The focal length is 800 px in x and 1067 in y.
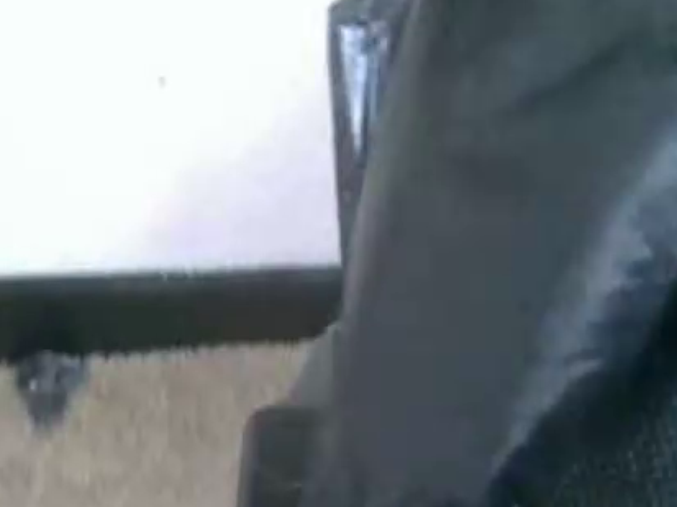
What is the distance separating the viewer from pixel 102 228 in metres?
0.507

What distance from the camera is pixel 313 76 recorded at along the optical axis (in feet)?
1.595

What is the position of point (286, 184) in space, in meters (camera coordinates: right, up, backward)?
(-0.035, 0.033, -0.531)

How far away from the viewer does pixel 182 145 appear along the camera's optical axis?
1.605 feet

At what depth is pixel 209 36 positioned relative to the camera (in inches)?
17.74

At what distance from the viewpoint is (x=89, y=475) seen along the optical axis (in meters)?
0.500

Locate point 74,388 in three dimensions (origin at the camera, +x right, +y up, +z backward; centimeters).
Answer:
(-17.9, -6.9, -53.1)

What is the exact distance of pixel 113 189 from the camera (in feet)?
1.612

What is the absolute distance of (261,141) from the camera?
0.505m

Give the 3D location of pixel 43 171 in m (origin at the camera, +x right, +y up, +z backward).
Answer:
(-0.175, 0.036, -0.469)

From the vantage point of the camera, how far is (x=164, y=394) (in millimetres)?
549

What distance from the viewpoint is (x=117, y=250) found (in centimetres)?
51.9

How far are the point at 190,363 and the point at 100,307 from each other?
7.3 cm
